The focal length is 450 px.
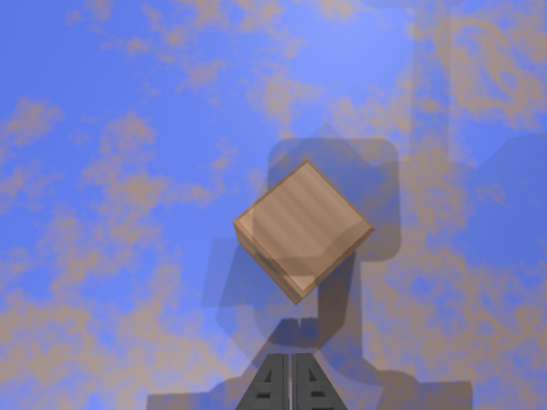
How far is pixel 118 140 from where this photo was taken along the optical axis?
0.18 metres

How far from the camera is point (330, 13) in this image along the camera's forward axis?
0.20 m

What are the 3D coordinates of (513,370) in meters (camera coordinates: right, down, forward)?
(0.085, 0.059, 0.155)

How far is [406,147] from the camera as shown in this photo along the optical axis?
18.0cm

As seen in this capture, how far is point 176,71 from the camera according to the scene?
7.40 inches

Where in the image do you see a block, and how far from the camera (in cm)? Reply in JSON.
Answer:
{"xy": [301, 230], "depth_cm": 13.7}

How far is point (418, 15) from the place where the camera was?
19.9cm

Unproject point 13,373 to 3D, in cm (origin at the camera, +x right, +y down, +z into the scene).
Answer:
(-8.6, 5.5, 15.3)

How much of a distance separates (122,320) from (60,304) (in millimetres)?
22

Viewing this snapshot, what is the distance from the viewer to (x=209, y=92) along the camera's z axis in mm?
185

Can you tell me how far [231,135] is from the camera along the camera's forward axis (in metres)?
0.18

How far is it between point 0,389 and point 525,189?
20.2 centimetres

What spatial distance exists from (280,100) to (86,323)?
110mm

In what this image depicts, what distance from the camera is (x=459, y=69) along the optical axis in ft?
0.63
